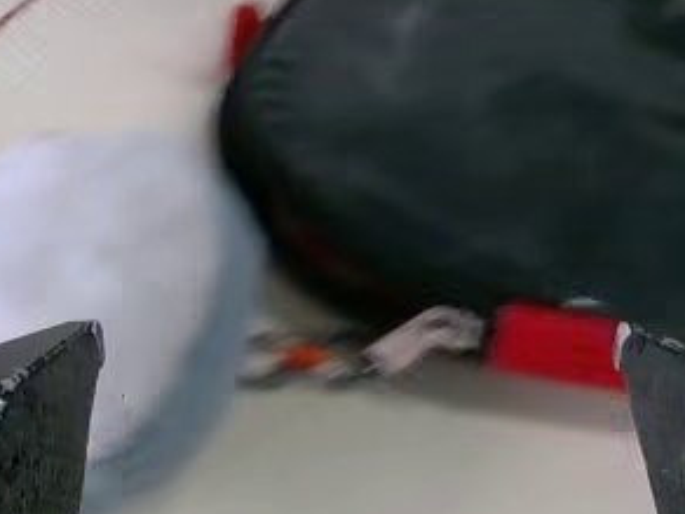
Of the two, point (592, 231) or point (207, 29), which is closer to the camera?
point (592, 231)

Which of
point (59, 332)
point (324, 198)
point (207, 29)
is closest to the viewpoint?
point (59, 332)

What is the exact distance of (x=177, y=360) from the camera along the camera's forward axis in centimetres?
17.9

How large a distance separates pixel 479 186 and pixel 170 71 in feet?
0.35

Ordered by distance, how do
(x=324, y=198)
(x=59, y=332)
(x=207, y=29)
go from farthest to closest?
1. (x=207, y=29)
2. (x=324, y=198)
3. (x=59, y=332)

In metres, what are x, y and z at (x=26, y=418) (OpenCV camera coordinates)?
(-0.027, 0.014, 0.076)

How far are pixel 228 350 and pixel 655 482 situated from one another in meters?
0.12

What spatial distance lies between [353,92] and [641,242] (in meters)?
0.09

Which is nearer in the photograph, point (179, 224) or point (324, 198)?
point (179, 224)

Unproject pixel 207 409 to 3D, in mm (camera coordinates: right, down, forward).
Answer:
(-29, 33, 198)

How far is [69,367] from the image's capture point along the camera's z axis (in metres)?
0.09

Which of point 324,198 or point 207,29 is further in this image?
point 207,29

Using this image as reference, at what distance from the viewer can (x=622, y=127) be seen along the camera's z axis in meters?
0.26

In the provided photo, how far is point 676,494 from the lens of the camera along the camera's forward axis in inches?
3.62

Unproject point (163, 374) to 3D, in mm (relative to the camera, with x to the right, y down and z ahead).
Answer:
(-35, 23, 177)

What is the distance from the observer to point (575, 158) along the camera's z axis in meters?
0.25

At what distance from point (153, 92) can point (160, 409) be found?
0.13 metres

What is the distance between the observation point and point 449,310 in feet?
0.69

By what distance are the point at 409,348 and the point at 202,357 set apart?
0.05 meters

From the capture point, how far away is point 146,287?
0.18 meters

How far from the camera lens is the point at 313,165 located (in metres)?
0.25

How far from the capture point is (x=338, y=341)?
21.6 cm

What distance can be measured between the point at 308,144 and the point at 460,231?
0.05 metres
